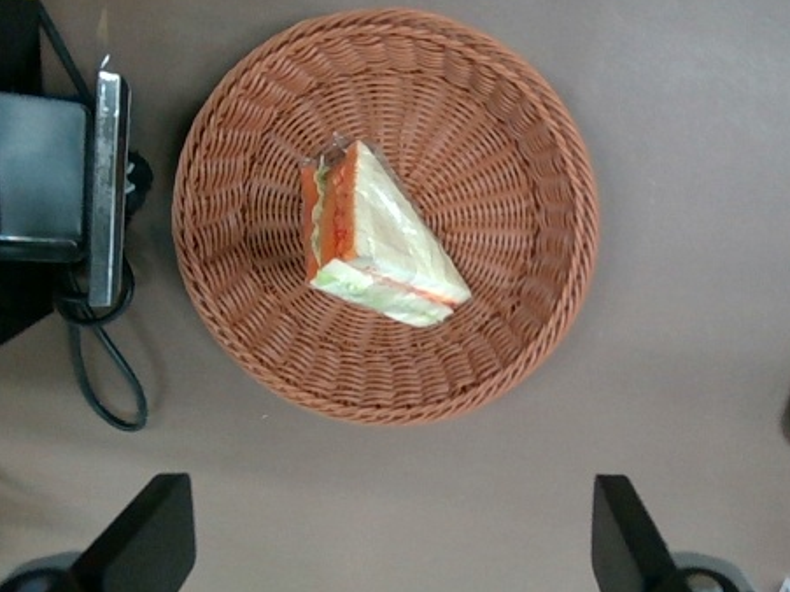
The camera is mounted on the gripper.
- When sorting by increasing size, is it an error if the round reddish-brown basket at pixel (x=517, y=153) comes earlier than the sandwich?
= yes
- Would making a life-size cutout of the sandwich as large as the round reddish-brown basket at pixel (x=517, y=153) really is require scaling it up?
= yes
